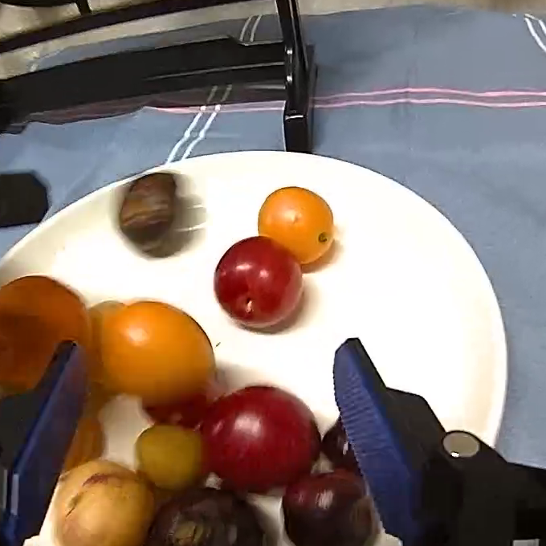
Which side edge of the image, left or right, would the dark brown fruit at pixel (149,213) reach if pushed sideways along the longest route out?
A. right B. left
A. right

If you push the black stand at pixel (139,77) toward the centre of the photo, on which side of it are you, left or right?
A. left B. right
A. left

